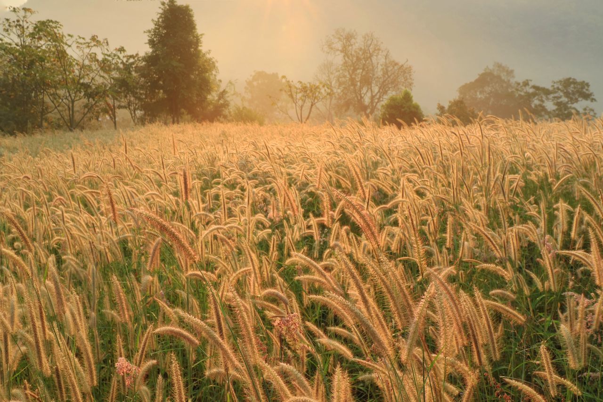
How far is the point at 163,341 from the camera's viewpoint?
206 cm

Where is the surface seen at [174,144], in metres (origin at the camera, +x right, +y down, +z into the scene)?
(-1.42, -0.63, 4.52)

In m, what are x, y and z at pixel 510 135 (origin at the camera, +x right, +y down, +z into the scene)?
(3.50, -1.09, 6.79)

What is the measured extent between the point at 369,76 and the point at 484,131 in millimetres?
57341

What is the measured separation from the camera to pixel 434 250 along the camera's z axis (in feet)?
7.16

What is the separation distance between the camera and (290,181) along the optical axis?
526 centimetres

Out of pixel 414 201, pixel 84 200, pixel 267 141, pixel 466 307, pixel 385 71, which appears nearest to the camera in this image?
pixel 466 307

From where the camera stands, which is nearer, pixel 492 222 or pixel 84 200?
pixel 492 222

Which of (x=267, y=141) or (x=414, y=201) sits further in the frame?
(x=267, y=141)

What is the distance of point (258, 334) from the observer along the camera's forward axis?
6.37 ft

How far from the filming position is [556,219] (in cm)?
301

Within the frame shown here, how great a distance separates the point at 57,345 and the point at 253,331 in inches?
28.6

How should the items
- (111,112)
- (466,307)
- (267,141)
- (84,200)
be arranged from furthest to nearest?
(111,112) > (267,141) > (84,200) > (466,307)

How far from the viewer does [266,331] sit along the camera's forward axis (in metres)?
1.76

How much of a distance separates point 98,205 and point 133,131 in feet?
61.7

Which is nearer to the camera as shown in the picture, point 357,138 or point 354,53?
point 357,138

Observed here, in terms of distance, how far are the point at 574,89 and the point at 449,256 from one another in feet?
262

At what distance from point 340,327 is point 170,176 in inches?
157

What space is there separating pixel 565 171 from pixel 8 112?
4354cm

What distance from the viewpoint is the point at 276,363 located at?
5.34 ft

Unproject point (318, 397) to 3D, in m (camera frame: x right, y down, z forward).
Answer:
(0.05, 0.59, 1.21)

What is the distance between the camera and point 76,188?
414 centimetres

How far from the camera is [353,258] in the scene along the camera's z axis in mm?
2789
